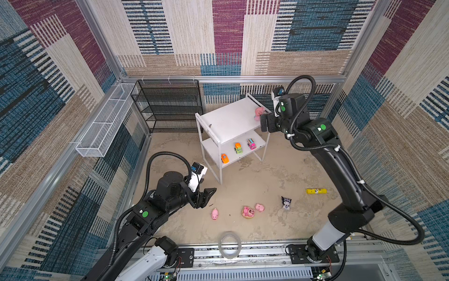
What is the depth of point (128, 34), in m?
0.80
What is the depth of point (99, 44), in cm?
80.0
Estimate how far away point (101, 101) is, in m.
0.81
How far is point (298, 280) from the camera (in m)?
0.71
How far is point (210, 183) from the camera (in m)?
0.99
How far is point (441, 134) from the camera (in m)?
0.54
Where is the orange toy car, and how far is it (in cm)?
(225, 159), 84.5 cm
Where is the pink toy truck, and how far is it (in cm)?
(251, 145), 89.9 cm
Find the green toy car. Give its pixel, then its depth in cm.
(237, 148), 88.4 cm
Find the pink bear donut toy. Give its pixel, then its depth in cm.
(248, 212), 83.7 cm
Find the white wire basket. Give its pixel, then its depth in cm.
(96, 141), 72.0 cm
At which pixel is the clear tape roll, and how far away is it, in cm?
(227, 256), 72.5 cm
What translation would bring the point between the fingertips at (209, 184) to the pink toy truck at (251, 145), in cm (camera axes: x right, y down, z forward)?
19.6, -15.3, 21.0
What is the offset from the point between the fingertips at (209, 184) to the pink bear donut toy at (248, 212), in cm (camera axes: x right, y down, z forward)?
16.9, 16.5, 14.9
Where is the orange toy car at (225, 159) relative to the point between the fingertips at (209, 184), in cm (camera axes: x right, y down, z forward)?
6.1, -8.7, 15.7
